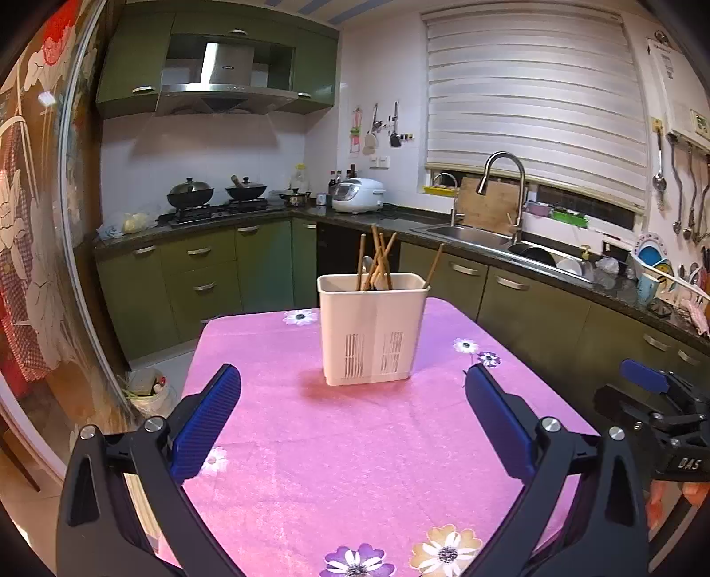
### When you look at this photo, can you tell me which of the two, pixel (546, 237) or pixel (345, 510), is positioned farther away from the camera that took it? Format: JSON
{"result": "pixel (546, 237)"}

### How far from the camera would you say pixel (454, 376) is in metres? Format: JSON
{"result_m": 0.42}

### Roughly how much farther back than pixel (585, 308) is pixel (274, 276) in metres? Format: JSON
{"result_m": 1.16}

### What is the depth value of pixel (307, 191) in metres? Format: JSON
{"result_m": 2.25}

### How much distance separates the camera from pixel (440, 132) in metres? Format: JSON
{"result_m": 1.46}

